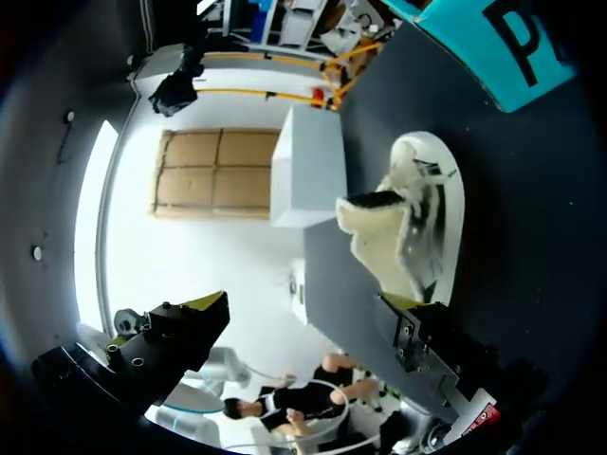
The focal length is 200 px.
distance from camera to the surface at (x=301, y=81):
5.9 ft
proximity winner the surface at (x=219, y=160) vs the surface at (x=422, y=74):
The surface at (x=422, y=74)
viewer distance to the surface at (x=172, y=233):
4.7 ft
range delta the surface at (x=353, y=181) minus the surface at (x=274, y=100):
-4.3 ft
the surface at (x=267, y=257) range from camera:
5.3 ft
